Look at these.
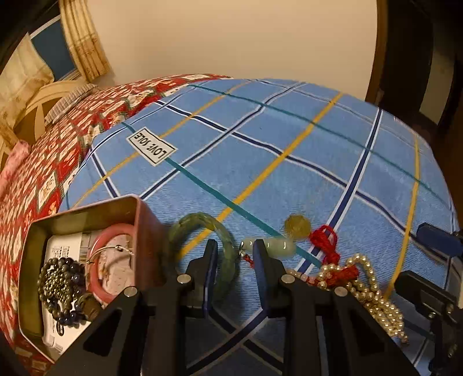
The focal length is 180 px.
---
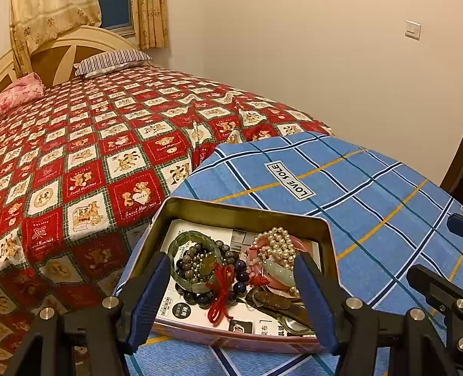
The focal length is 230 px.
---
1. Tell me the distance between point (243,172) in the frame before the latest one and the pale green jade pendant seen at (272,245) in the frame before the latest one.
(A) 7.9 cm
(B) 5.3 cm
(A)
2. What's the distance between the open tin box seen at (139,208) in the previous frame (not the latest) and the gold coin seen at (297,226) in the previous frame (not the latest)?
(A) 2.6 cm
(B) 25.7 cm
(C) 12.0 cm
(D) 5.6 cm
(C)
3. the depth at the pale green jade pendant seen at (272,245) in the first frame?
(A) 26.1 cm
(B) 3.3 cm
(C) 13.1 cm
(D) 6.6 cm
(C)
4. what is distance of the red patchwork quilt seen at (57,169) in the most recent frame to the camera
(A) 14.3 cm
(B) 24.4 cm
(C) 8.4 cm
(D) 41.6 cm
(D)
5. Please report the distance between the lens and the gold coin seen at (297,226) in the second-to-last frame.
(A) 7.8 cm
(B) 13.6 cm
(B)
